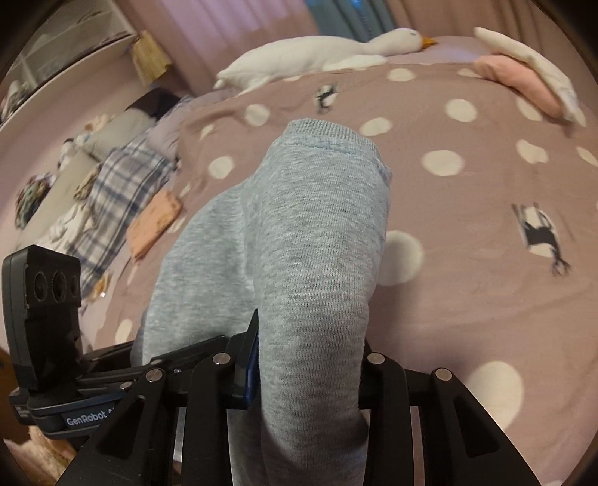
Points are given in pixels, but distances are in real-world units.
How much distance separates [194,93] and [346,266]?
72.30 inches

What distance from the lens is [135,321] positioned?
1.254 ft

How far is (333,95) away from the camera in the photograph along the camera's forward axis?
463 mm

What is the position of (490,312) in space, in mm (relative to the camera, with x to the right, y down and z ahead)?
(180, 52, 156)

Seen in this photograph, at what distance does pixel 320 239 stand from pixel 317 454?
8.7 centimetres

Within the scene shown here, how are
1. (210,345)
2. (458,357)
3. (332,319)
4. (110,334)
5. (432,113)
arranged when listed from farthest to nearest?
(110,334), (432,113), (458,357), (210,345), (332,319)

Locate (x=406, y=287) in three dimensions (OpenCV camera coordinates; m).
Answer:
(0.107, 0.030, 0.211)

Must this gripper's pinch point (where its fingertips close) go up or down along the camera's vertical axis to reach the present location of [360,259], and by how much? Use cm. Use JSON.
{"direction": "up", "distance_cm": 3.6}

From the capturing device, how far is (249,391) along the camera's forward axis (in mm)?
73

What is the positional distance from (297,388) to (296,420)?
1.4 centimetres

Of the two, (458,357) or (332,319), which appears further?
(458,357)

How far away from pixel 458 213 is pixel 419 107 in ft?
0.994

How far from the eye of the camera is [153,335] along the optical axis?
0.418 feet

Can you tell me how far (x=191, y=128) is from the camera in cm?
61.6

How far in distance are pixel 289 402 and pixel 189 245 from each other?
0.133 meters

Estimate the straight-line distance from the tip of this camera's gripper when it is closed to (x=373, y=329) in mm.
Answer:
105

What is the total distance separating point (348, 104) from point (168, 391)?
0.582m

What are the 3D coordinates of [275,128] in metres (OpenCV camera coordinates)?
(-0.062, -0.345, 0.546)

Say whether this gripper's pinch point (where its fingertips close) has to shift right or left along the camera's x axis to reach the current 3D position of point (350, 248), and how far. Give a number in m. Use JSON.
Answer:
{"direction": "right", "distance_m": 0.019}

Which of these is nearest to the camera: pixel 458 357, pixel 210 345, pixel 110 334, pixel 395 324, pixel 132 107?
pixel 210 345

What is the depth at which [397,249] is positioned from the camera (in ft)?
0.787

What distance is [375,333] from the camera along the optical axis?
0.650 feet

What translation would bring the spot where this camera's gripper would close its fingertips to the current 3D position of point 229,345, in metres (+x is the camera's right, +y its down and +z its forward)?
(-0.032, 0.003, -0.035)

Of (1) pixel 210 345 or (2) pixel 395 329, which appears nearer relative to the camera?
(1) pixel 210 345

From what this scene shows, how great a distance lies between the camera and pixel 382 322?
7.92 inches

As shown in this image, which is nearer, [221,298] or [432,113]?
[221,298]

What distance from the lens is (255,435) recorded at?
0.084 m
